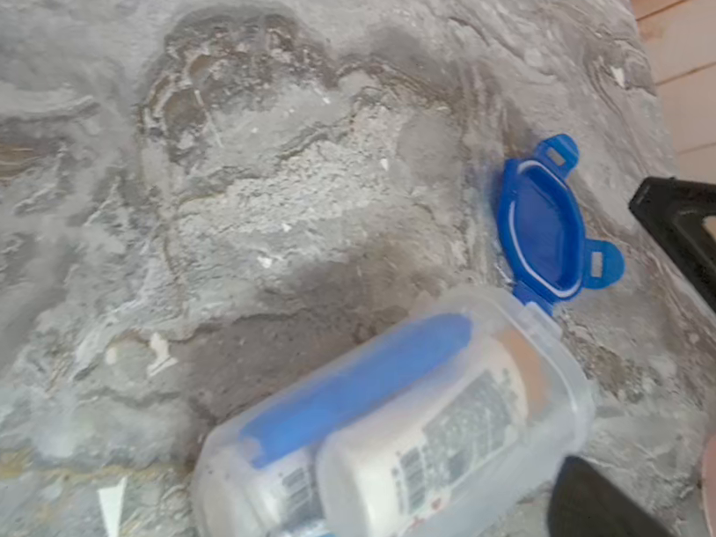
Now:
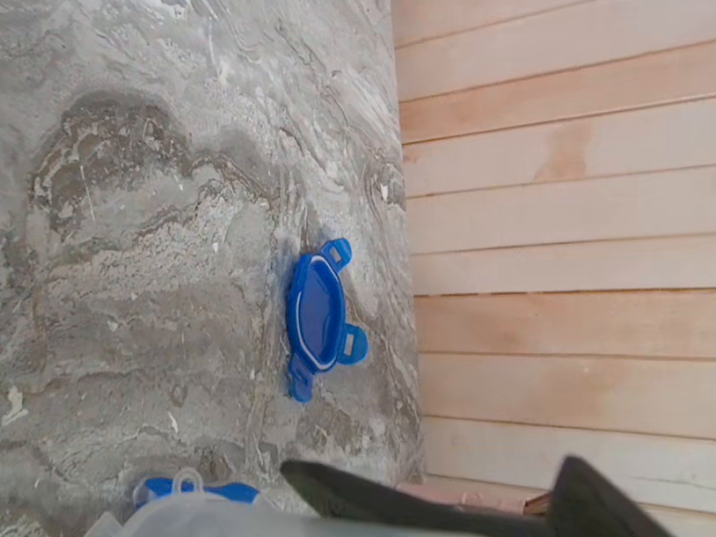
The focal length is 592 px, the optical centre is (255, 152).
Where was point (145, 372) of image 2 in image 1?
[317, 311]
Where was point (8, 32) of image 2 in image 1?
out of view
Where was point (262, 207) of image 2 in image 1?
[441, 111]
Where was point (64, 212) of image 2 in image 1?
[184, 142]
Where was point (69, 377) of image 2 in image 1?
[220, 321]
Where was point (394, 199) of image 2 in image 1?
[636, 83]
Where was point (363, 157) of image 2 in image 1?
[578, 37]
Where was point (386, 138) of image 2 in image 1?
[609, 10]
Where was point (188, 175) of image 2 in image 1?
[334, 86]
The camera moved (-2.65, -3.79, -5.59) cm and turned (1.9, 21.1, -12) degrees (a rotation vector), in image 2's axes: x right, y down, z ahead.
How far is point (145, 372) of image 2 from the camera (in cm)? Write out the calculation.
In image 1: (317, 311)
Lens distortion: small, but non-square pixels can throw off triangulation
Depth by eye ≈ 30.9 cm
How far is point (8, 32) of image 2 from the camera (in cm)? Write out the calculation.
In image 1: out of view, so can't triangulate
Depth by eye ≈ 26.4 cm
